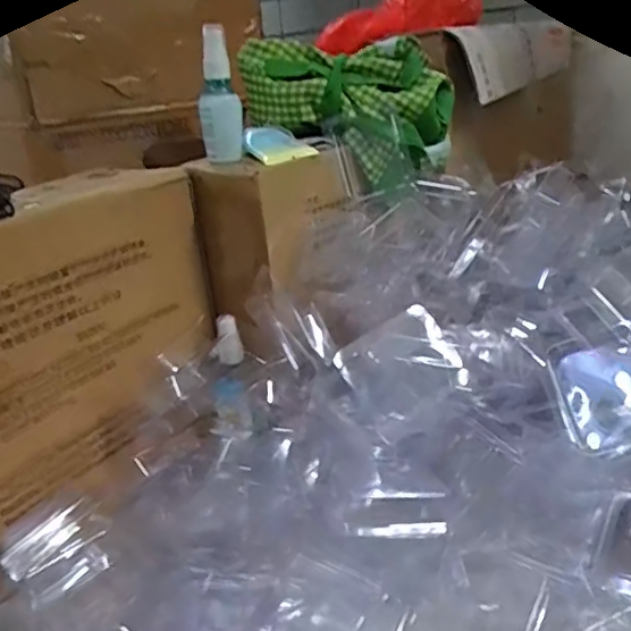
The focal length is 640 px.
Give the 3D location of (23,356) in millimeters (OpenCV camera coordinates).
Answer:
(-216, 31, 476)

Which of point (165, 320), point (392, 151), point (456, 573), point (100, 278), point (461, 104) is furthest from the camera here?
point (461, 104)

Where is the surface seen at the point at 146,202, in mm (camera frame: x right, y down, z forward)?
(-151, -101, 576)

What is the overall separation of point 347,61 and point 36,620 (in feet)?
1.885

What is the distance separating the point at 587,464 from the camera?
46.6 cm

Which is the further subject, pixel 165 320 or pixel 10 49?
pixel 10 49

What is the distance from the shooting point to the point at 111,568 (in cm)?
48.8

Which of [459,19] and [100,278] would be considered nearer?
[100,278]

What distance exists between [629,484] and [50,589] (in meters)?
0.422

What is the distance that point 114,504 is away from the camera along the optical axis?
1.711ft

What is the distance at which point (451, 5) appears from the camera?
754 millimetres

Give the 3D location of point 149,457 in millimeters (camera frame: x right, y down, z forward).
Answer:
(-142, 122, 550)

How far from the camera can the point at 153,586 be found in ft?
1.547

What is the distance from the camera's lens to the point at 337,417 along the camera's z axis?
0.525 meters

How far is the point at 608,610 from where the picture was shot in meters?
0.412

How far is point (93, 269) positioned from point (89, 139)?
269 millimetres

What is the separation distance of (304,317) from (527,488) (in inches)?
9.92

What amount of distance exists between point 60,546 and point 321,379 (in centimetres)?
23.8

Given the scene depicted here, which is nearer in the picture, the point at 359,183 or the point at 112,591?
the point at 112,591

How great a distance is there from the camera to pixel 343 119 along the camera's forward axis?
0.664 metres

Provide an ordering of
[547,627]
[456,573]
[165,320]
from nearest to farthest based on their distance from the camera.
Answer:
[547,627]
[456,573]
[165,320]

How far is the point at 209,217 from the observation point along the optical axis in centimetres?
62.6

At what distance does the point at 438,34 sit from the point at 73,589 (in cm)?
64.8
